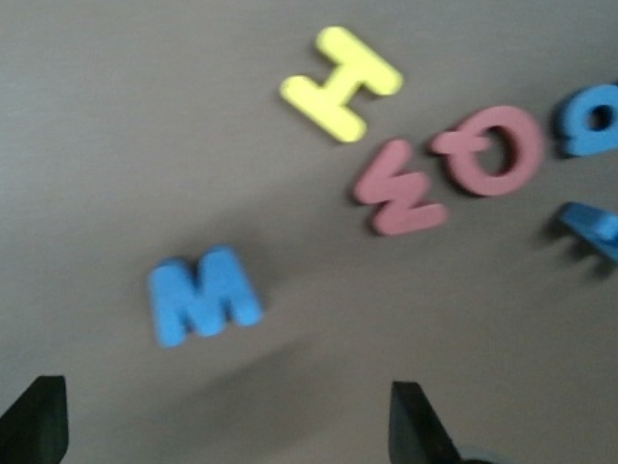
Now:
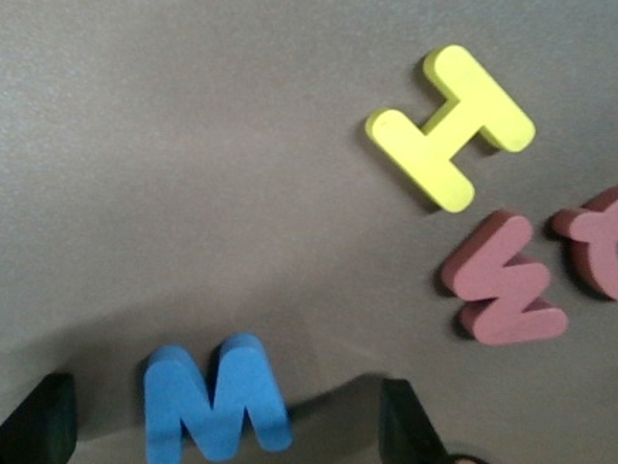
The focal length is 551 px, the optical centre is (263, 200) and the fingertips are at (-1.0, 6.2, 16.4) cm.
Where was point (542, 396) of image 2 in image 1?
[440, 272]
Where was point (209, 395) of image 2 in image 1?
[197, 288]
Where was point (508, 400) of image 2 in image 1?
[415, 277]
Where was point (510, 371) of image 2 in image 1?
[413, 254]
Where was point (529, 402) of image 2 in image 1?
[431, 277]
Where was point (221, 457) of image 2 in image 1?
[212, 332]
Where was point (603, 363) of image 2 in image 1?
[481, 243]
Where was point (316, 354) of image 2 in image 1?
[271, 254]
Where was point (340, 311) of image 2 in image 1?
[284, 222]
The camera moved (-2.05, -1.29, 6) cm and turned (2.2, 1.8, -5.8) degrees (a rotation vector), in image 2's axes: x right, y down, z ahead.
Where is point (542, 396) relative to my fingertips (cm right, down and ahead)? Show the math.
Match in image 1: (440, 272)
Lens distortion: small
Corrected for the turn = (440, 272) rotated by (-2.2, -1.8, 5.8) degrees = (413, 309)
Disparity in x = 413 - 542 = -129 px
Pixels from centre = 413 - 263 = 150 px
Depth = (focal length * move right - pixels from centre * move ahead) / disparity = (551 * (-2.05) - 150 * 6) / (-129) = (-1129.55 - 900) / (-129) = -2029.55 / (-129) = 15.7 cm
Right of the camera = (x - centre x) * depth / focal length = (542 - 263) * 15.7 / 551 = 7.9 cm
Down from the camera = (y - centre y) * depth / focal length = (396 - 200) * 15.7 / 551 = 5.6 cm
From the fingertips = (right, down, depth) - fingertips = (7.9, 5.6, 15.7) - (-1.0, 6.2, 16.4) = (8.9, -0.6, -0.7) cm
If I closed now, would that point be between the fingertips? no
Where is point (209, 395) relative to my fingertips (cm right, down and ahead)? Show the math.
Match in image 1: (197, 288)
Lens distortion: small
Corrected for the turn = (197, 288) rotated by (-2.2, -1.8, 5.8) degrees = (169, 302)
Disparity in y = 302 - 395 = -93 px
Pixels from centre = 302 - 200 = 102 px
Depth = (focal length * move down - pixels from centre * move ahead) / disparity = (551 * (-1.29) - 102 * 6) / (-93) = (-710.79 - 612) / (-93) = -1322.79 / (-93) = 14.2 cm
Right of the camera = (x - centre x) * depth / focal length = (209 - 263) * 14.2 / 551 = -1.4 cm
Down from the camera = (y - centre y) * depth / focal length = (395 - 200) * 14.2 / 551 = 5.0 cm
From the fingertips = (right, down, depth) - fingertips = (-1.4, 5.0, 14.2) - (-1.0, 6.2, 16.4) = (-0.4, -1.2, -2.2) cm
If I closed now, would that point be between the fingertips? maybe
